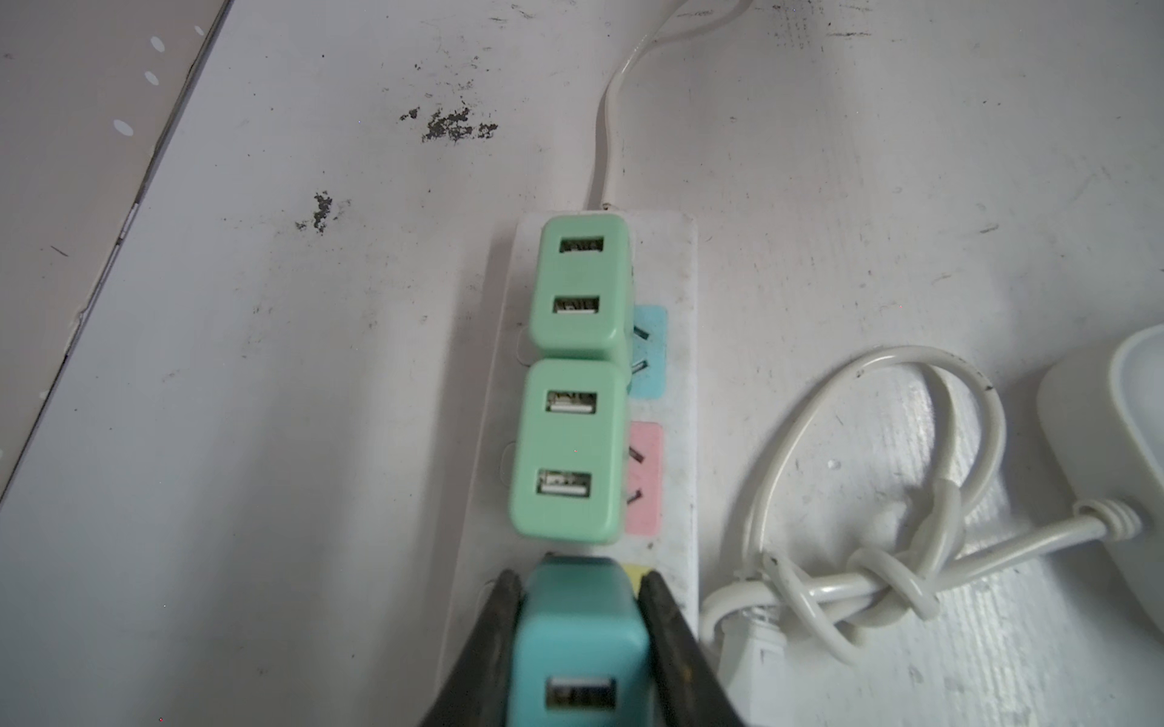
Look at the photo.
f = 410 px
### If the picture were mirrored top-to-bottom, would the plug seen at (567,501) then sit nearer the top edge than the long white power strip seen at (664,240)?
yes

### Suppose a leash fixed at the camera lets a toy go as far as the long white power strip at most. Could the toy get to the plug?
yes

